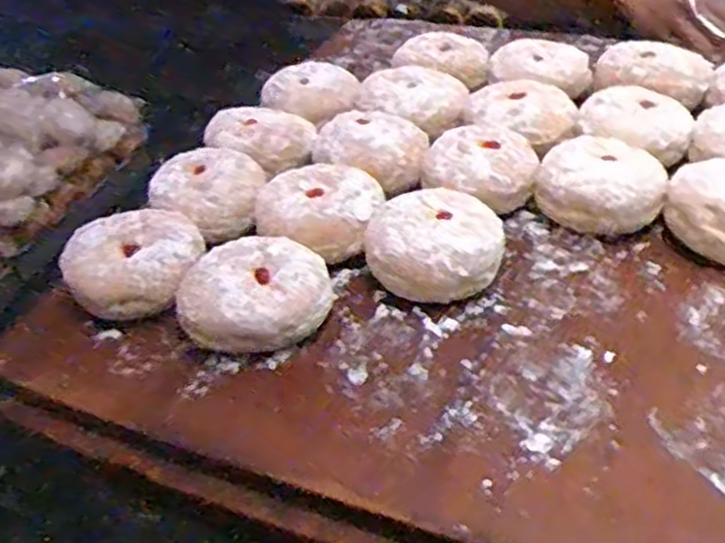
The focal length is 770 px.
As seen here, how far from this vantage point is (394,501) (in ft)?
1.223

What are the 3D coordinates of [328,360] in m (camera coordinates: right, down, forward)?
(-0.020, 0.051, 0.443)

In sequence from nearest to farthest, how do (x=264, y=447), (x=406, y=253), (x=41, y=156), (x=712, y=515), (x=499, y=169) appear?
(x=712, y=515), (x=264, y=447), (x=406, y=253), (x=499, y=169), (x=41, y=156)

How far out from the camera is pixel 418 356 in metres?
0.442

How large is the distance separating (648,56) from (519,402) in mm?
357

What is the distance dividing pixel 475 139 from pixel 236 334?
0.227 meters

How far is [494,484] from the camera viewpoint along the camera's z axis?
37.4 cm

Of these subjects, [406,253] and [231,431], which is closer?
[231,431]

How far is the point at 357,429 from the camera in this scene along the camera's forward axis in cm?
40.7

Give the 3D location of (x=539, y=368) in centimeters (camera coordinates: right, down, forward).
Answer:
(9.8, 5.4, 42.7)

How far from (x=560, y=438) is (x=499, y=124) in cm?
26.6

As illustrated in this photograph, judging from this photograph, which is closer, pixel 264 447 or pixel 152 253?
pixel 264 447

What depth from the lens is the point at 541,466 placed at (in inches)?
14.92

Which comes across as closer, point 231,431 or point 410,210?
point 231,431

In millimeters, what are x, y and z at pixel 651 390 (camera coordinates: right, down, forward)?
(154, 63, 409)

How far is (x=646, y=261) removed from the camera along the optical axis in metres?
0.490

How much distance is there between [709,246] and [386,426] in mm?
233

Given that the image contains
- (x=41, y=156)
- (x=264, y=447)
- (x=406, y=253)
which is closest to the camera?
(x=264, y=447)

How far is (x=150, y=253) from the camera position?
18.96 inches

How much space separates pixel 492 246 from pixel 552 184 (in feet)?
0.253

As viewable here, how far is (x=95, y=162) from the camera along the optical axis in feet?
4.611

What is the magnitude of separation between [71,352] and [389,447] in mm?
212

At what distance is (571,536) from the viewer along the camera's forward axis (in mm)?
353
